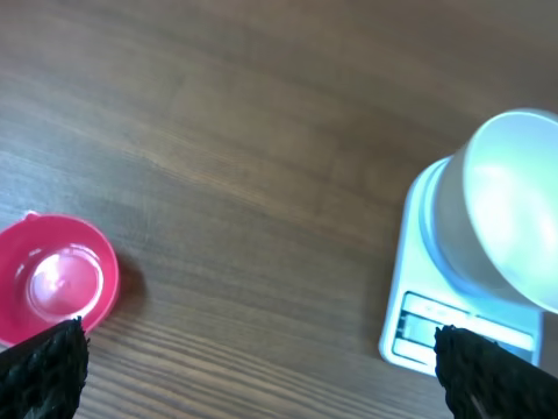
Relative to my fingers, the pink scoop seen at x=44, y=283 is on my left.
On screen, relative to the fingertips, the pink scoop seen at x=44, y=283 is higher.
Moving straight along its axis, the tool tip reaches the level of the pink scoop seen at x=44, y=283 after 15 cm.
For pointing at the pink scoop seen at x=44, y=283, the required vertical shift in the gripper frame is down.
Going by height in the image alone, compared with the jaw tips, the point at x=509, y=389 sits lower.
